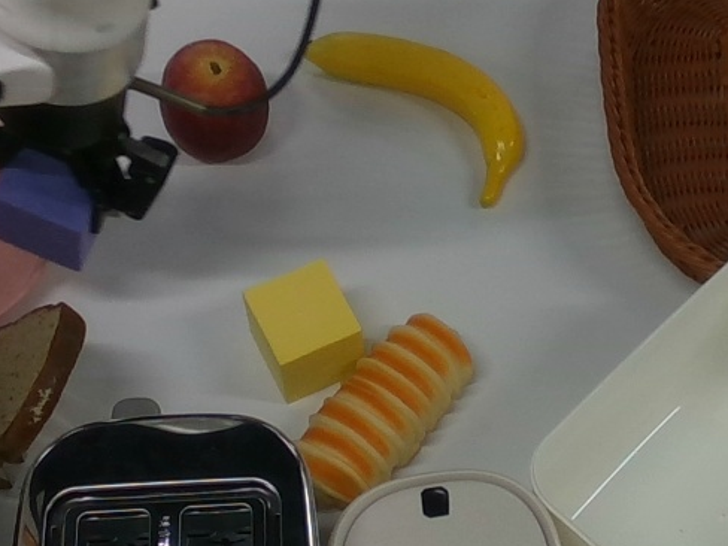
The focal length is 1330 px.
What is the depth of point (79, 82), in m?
0.669
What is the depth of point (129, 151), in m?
0.773
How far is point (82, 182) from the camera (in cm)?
79.3
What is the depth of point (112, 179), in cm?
82.4
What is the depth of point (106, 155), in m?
0.771
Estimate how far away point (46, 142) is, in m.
0.727
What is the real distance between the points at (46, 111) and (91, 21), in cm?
8.5
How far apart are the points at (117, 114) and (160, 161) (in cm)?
4.7
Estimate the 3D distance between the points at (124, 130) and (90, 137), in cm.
4.2
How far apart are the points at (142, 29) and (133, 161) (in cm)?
12.6
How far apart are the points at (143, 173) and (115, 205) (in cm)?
6.0
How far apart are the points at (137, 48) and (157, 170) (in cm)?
10.9
